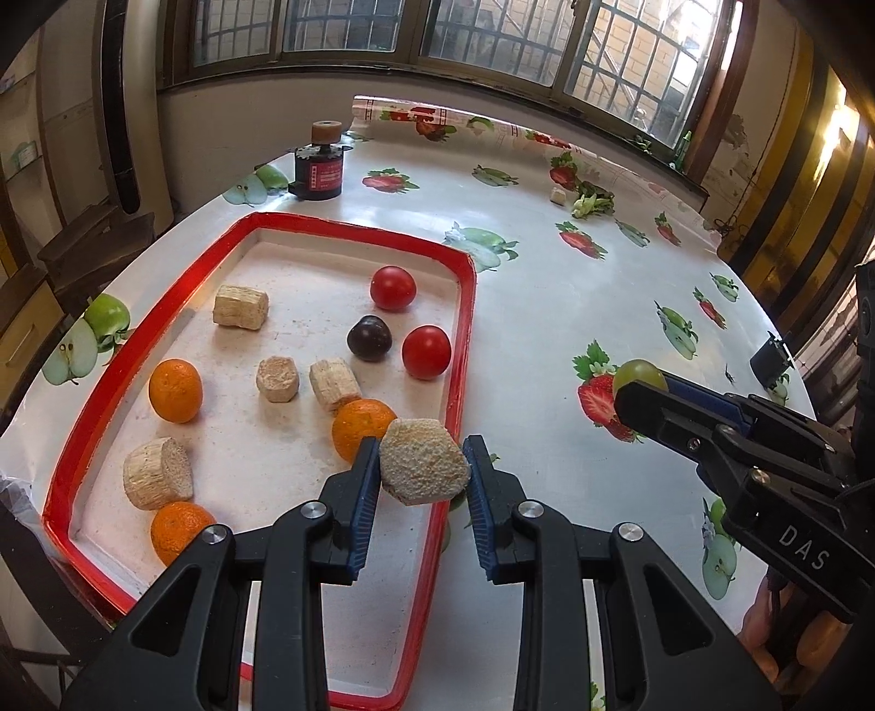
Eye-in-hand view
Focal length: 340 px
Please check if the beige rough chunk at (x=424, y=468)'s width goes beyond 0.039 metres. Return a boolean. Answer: false
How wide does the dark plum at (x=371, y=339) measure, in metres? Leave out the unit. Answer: 0.03
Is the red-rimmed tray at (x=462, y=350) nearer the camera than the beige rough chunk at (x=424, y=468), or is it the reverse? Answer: beige rough chunk
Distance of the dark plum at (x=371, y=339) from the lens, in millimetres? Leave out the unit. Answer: 199
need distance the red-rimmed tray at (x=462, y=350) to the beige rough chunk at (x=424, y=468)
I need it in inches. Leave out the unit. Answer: 4
